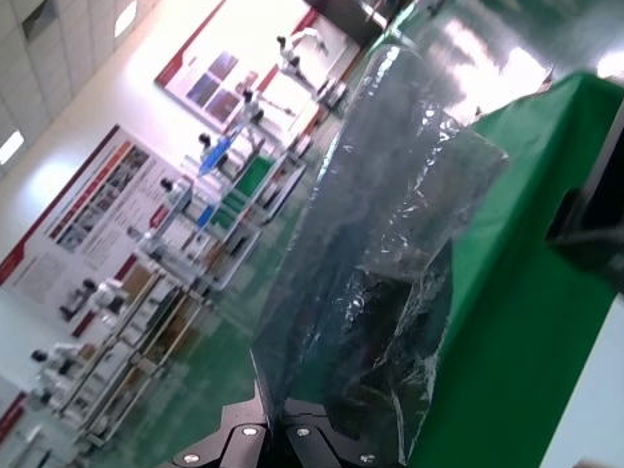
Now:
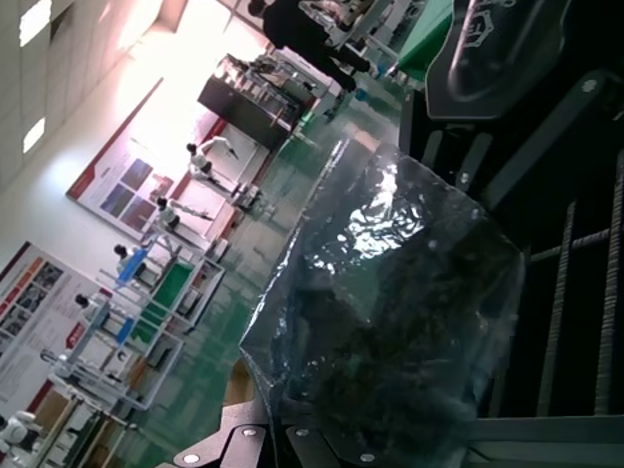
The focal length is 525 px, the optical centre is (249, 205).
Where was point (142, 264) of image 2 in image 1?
[224, 155]
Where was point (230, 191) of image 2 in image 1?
[316, 87]
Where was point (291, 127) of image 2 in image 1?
[387, 22]
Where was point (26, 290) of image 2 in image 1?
[114, 170]
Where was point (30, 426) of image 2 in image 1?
[117, 292]
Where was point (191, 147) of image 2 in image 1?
[280, 39]
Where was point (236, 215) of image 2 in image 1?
[320, 113]
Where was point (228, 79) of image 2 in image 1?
out of view
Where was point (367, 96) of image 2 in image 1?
out of view
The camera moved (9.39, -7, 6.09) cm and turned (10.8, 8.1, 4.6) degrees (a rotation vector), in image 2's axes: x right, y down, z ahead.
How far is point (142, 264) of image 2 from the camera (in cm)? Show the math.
In image 1: (224, 155)
Lens distortion: small
Without the rotation = (224, 155) rotated by (-10.8, -8.1, -4.6) degrees = (148, 260)
Parallax in x = 148 - 142 = 6 px, too small to triangulate
Depth: about 756.7 cm
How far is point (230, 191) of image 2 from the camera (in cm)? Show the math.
In image 1: (316, 87)
Lens distortion: small
Without the rotation = (316, 87) rotated by (-10.8, -8.1, -4.6) degrees = (235, 187)
Parallax in x = 235 - 230 = 5 px, too small to triangulate
Depth: about 904.8 cm
